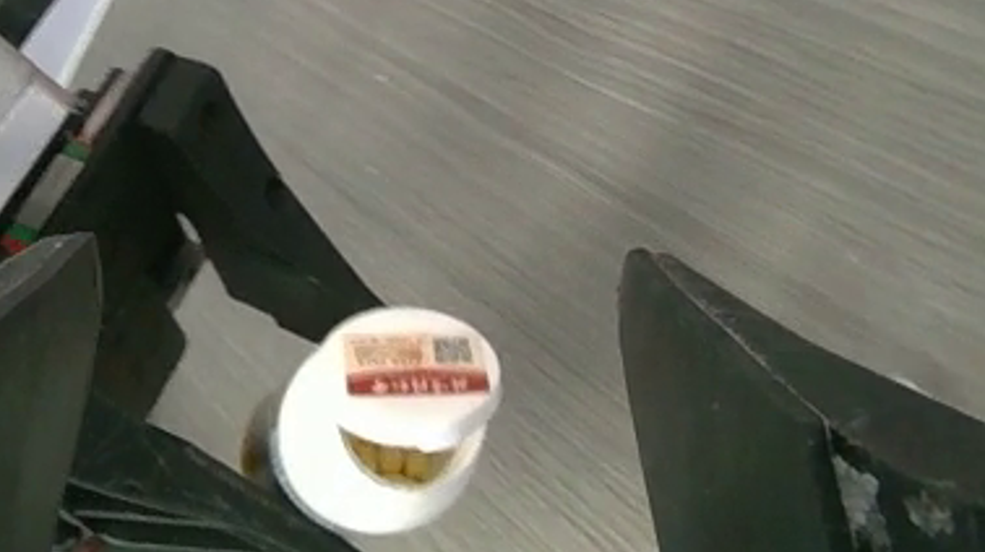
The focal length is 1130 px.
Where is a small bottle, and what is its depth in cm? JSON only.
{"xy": [368, 433], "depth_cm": 23.8}
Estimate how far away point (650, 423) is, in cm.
13.2
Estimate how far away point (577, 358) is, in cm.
42.0
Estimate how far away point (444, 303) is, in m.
0.47
